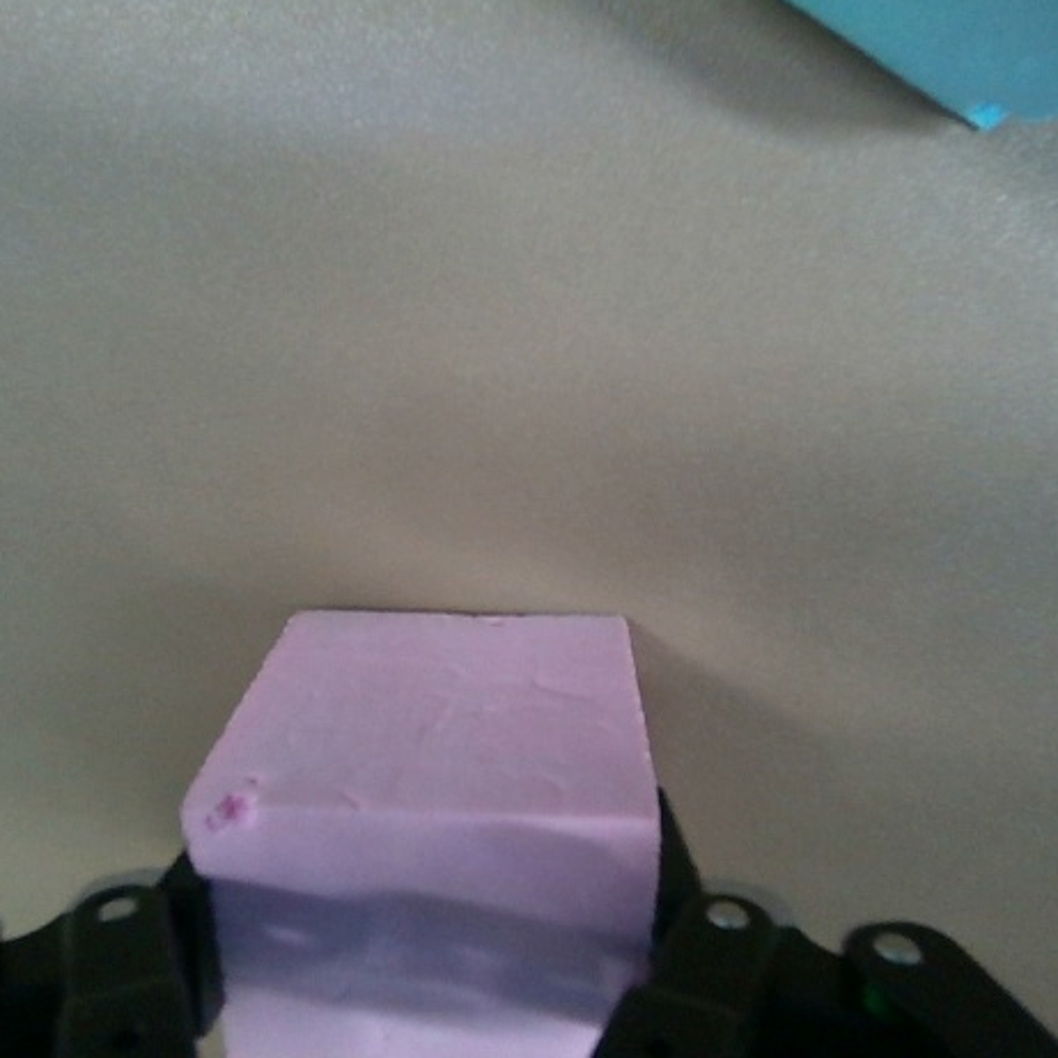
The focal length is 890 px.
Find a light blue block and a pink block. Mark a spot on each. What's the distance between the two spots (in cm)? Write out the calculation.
Light blue block: at (1031, 37), depth ≈ 9.6 cm
Pink block: at (423, 829), depth ≈ 11.5 cm
Offset across the image ≈ 11.5 cm
Depth offset = 11.5 − 9.6 = 1.9 cm
Distance = √(offset across the image² + depth offset²) = √(11.5² + 1.9²) = 11.7 cm
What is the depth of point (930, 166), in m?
0.136
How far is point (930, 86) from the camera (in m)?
0.127
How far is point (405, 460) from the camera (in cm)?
16.0
